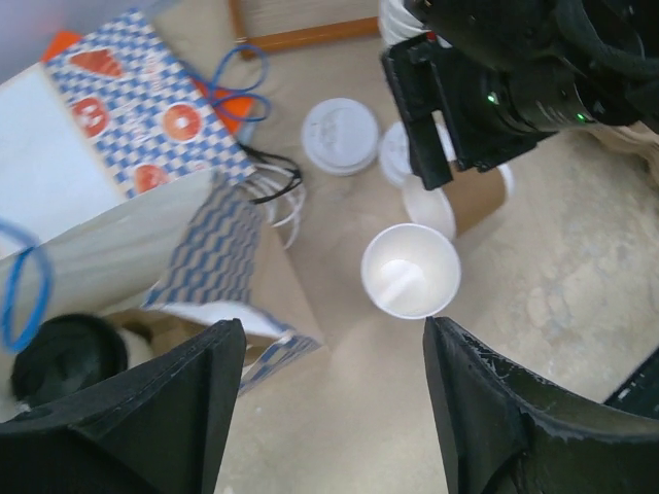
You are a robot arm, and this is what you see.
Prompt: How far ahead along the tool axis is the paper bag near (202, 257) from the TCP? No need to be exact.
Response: approximately 3 in

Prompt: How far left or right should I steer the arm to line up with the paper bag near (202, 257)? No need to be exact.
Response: left by 3 in

